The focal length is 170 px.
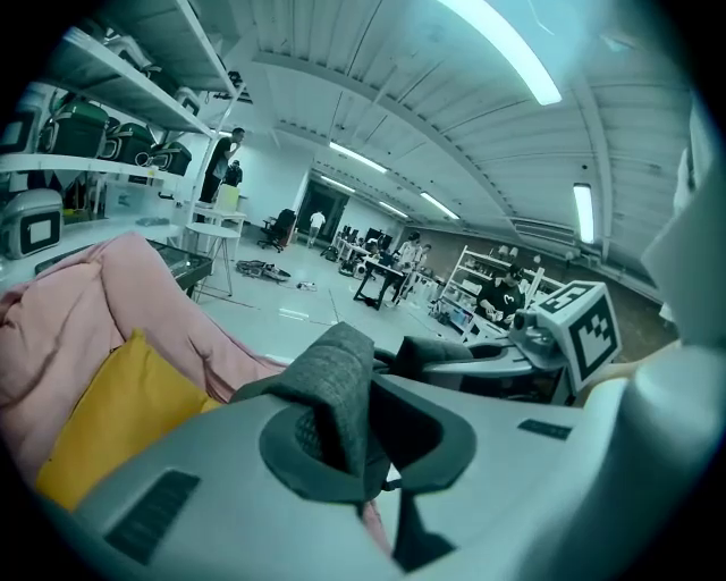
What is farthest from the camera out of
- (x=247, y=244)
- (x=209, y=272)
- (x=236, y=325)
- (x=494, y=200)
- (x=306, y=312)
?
(x=247, y=244)

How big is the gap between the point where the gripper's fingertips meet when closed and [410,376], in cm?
8.4

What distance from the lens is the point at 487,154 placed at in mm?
1802

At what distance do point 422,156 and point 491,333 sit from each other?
3.19 metres

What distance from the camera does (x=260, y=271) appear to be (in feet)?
7.60

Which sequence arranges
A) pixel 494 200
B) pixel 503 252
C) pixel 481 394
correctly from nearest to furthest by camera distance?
pixel 481 394
pixel 494 200
pixel 503 252

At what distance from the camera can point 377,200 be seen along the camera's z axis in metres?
4.76

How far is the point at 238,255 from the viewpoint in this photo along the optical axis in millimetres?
2756

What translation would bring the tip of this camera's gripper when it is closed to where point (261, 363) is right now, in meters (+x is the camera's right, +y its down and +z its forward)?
(-0.290, 0.156, 0.306)

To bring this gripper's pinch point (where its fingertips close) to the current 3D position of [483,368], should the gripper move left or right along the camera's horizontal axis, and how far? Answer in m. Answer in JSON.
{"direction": "right", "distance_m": 0.102}

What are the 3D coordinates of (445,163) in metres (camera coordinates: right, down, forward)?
(1.522, -2.309, 2.553)

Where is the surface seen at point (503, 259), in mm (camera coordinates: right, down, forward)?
(3171, -676, 3196)

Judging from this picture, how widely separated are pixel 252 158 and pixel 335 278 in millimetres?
4341

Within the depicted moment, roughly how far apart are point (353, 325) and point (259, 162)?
525.2 cm

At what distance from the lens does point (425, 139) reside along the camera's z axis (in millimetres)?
1879

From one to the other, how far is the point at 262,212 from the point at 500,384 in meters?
5.77

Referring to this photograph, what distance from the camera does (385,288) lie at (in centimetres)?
310.2

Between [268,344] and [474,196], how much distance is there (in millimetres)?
4481

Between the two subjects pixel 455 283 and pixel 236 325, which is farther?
pixel 455 283

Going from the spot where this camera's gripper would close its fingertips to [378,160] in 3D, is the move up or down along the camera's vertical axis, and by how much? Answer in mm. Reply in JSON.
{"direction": "up", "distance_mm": 3131}

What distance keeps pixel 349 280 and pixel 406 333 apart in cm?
205.1

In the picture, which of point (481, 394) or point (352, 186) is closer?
point (481, 394)

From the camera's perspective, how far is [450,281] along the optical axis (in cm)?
428.3

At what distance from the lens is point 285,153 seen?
3.94 meters

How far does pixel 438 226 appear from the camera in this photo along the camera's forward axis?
15.860 feet

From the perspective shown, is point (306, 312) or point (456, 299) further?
point (456, 299)

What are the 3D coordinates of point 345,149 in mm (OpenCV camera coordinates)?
(-323, -2653, 2698)
